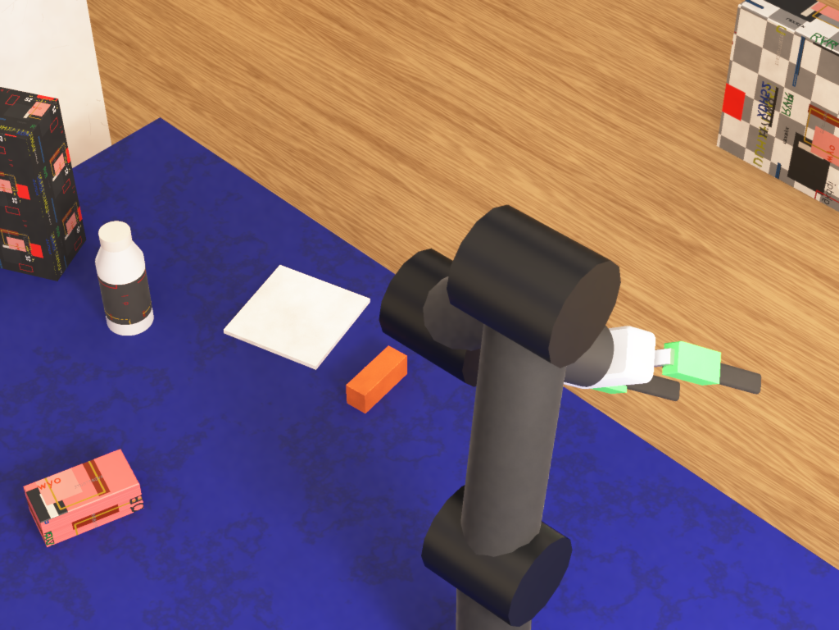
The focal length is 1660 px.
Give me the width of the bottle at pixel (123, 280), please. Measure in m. 0.05 m
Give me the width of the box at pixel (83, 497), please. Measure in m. 0.06 m
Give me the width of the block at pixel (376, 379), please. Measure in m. 0.03 m
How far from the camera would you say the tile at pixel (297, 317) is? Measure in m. 1.65 m
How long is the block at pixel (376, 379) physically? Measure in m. 0.07 m
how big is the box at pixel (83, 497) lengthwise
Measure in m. 0.09 m
